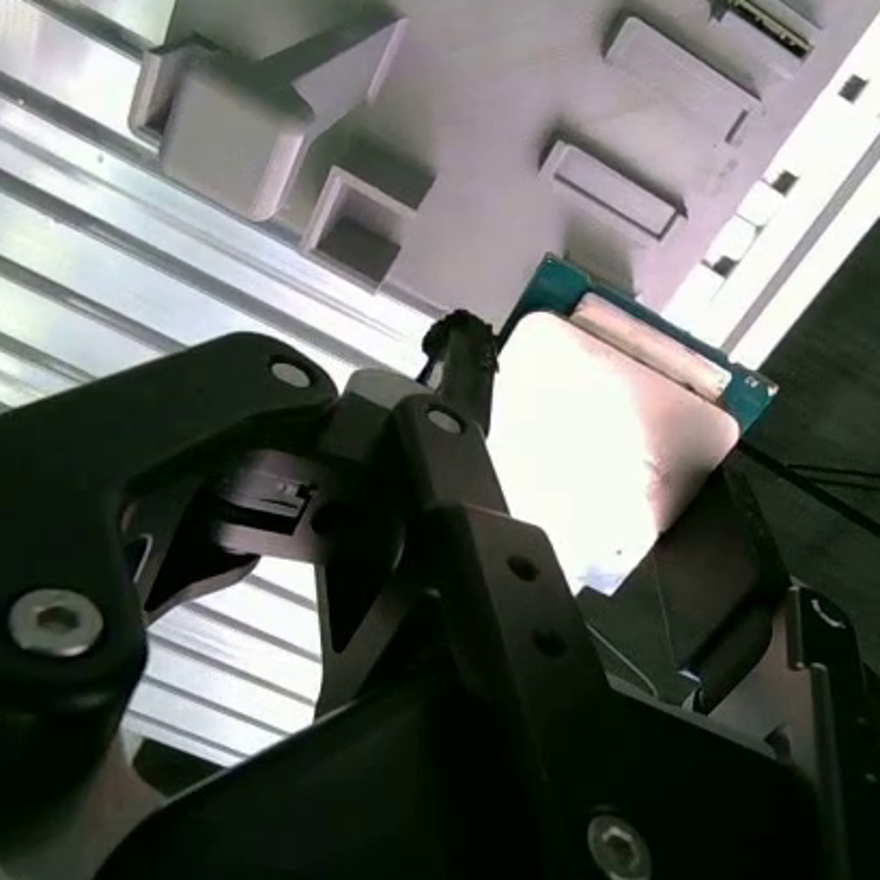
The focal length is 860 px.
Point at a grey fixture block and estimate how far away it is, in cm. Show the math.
Location: (586, 179)
Edges: (545, 157), (668, 232)
Size in the image = sqrt((668 - 545)**2 + (232 - 157)**2) = 144 px
Actual size ~ 5.5 cm
Depth = focal length * actual size / size in the image = 860 * 5.5 / 144 = 32.8 cm
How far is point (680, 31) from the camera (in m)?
0.297
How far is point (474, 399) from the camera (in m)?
0.125
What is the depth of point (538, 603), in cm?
8.5
